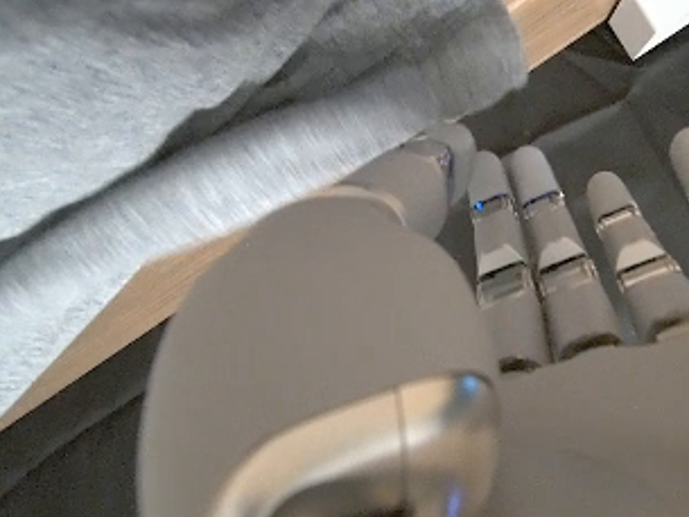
Let me know the depth of the shorts located at (21, 73).
a: 140 millimetres b: 74 millimetres
=> a
What distance is the surface at (590, 147) from the camera at?
a: 439 millimetres b: 1351 millimetres c: 770 millimetres
=> a
Is the surface at (527, 28) at less than 850 millimetres from the camera?
a: Yes b: No
=> a
What depth does the camera see the surface at (592, 89) at?
a: 440 millimetres b: 867 millimetres c: 223 millimetres
=> a
depth from camera for the surface at (552, 132)
a: 452 millimetres b: 210 millimetres c: 972 millimetres
=> a
